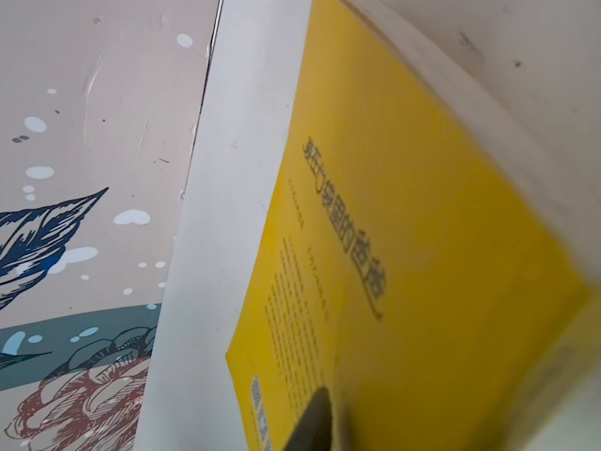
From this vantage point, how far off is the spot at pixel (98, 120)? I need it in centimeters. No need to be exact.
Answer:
Approximately 33 cm
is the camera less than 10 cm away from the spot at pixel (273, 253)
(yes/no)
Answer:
No
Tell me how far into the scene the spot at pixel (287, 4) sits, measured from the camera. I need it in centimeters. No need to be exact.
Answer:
Approximately 19 cm
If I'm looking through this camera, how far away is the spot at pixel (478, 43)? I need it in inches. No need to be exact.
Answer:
Approximately 4 in
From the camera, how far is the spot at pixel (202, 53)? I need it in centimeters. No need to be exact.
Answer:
Approximately 32 cm
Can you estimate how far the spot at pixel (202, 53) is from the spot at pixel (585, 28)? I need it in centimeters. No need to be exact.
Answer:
Approximately 29 cm
